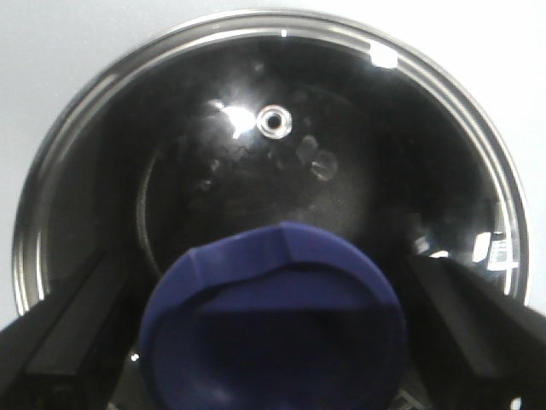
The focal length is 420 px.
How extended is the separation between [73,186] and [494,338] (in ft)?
0.456

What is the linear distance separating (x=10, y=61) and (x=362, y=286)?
0.739 feet

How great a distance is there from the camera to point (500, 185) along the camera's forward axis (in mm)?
145

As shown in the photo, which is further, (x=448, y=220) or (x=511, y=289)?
(x=448, y=220)

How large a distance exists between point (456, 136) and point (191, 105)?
0.116m

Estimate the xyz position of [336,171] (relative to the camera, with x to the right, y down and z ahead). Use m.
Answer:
(0.035, -0.008, 0.234)

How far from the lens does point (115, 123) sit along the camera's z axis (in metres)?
0.156

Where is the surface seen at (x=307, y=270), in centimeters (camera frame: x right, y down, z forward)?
(0.8, 1.9, 9.3)

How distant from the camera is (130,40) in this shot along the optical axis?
8.77 inches

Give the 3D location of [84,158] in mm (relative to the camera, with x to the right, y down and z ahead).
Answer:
(-68, -10, 153)

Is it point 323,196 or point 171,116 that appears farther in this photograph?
point 323,196

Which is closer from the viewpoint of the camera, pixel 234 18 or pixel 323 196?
pixel 234 18

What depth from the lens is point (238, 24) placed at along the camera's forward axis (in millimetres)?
136

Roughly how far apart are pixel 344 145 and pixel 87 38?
14.8cm

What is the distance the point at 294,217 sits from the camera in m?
0.239

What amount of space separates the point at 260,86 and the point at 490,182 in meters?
0.105

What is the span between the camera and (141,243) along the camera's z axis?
0.765 ft

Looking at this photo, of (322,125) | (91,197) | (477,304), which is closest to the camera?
(477,304)

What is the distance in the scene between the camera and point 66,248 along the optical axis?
0.156 metres

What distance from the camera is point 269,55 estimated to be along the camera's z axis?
0.516 feet

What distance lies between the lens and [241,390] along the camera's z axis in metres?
0.098

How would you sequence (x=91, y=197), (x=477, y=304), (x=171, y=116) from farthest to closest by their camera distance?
(x=171, y=116) > (x=91, y=197) > (x=477, y=304)

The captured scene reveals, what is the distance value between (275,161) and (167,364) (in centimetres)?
14.8
